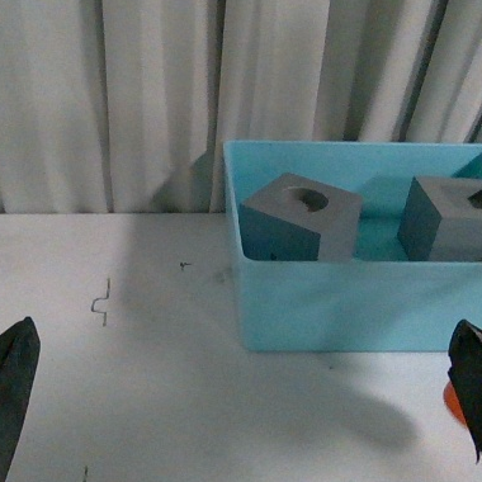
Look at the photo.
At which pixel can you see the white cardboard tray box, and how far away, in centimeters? I can't see the white cardboard tray box here.
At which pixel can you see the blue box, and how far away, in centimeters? (378, 302), 40 cm
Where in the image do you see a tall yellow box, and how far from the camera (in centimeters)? I don't see a tall yellow box.
